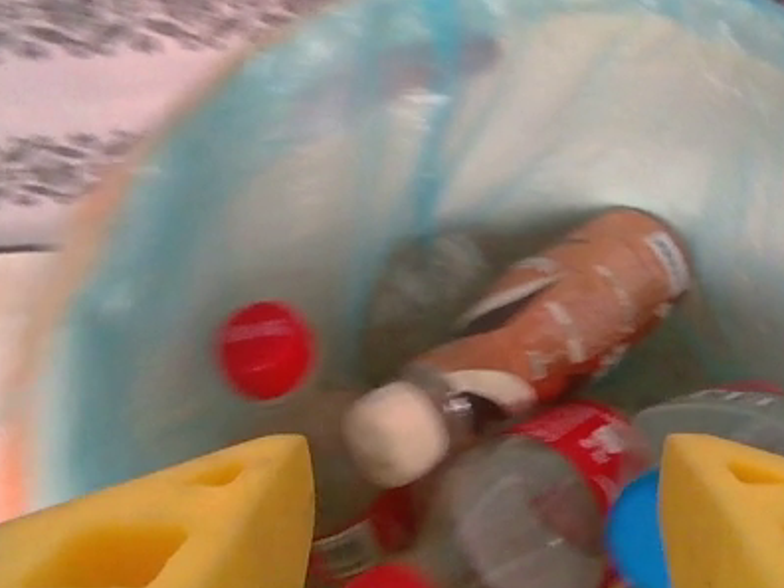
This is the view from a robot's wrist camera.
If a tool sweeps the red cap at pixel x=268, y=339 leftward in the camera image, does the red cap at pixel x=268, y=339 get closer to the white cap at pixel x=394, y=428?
No.
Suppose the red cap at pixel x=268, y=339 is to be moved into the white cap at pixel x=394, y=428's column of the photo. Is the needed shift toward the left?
No.
